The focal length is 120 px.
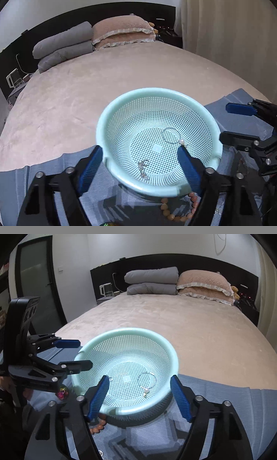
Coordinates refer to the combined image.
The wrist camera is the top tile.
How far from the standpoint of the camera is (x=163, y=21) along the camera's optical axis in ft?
4.29

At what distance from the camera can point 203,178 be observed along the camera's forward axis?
64 millimetres

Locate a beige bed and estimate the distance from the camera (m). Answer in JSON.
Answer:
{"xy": [83, 91], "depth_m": 0.396}

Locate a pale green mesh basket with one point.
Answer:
(110, 125)

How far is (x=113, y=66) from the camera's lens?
0.55m

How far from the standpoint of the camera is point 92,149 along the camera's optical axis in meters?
0.22

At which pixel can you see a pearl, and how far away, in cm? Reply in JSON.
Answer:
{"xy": [182, 141], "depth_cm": 23.0}

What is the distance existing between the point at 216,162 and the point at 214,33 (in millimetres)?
1382

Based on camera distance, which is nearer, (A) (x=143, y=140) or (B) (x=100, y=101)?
(A) (x=143, y=140)

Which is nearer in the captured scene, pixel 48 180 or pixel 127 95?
pixel 48 180

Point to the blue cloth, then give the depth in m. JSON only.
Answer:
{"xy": [51, 171], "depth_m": 0.180}

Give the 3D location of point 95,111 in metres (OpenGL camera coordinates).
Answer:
(-0.121, 0.003, -0.311)

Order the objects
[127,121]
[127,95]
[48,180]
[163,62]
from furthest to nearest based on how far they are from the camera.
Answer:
[163,62]
[127,121]
[127,95]
[48,180]

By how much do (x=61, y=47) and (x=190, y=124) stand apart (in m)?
1.15

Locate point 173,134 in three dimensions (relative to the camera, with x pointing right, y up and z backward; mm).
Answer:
(79, -48, -247)

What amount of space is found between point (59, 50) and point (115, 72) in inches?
30.96

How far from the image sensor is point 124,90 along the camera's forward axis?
1.245 ft

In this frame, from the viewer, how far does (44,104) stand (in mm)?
369

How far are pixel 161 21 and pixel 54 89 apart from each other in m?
1.67

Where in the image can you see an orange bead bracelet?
(177, 210)

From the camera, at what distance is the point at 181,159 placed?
4.04 inches

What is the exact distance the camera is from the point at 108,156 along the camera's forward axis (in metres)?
0.13
